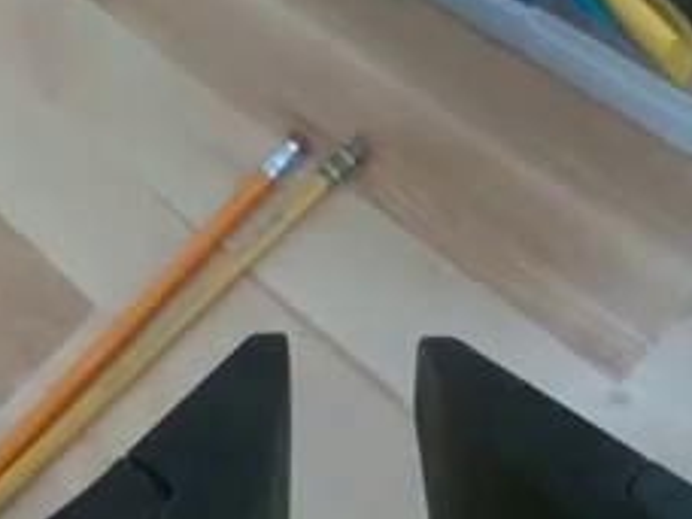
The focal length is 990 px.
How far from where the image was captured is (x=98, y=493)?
0.225ft

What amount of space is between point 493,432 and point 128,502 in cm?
3.1

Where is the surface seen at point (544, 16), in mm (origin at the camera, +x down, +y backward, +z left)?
(-79, -321, -64)

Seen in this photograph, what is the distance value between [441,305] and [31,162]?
0.164m

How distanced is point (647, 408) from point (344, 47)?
0.165 metres

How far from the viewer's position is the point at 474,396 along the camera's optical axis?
91 millimetres

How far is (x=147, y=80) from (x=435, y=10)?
0.370 ft

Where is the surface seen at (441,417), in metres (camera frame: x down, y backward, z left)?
(0.015, -0.095, -0.009)

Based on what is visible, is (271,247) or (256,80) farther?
(256,80)

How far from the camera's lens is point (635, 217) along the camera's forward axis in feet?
1.061

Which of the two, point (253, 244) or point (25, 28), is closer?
point (253, 244)

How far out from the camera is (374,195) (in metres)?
0.339

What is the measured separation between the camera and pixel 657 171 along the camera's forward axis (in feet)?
1.079

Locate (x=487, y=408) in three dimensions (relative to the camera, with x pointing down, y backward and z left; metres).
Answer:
(0.013, -0.087, -0.012)

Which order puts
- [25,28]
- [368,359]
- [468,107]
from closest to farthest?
[368,359], [468,107], [25,28]

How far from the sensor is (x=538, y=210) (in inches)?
12.95

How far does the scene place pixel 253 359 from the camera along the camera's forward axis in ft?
0.316

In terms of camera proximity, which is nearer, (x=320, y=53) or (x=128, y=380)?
(x=128, y=380)

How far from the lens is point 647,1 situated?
0.340 metres

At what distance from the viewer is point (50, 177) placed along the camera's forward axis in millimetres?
361

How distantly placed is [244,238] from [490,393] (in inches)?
10.00

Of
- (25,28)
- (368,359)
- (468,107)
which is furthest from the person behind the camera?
(25,28)

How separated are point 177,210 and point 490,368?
262 millimetres
